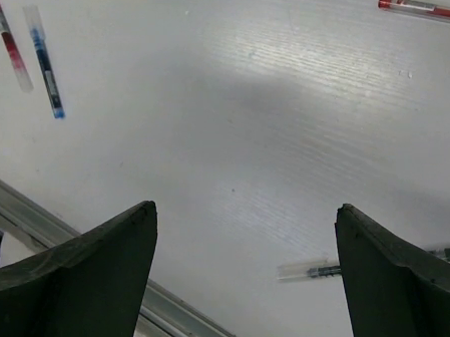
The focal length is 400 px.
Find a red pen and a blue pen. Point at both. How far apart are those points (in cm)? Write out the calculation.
Red pen: pixel (12, 48), depth ≈ 49.9 cm
Blue pen: pixel (32, 15), depth ≈ 47.8 cm
Gap in the image plane ≈ 5.1 cm
Depth gap = 49.9 − 47.8 = 2.1 cm
Total distance = √(gap in the image plane² + depth gap²) = √(5.1² + 2.1²) = 5.5 cm
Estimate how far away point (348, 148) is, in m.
0.301
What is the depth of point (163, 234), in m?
0.409
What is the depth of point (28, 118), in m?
0.507
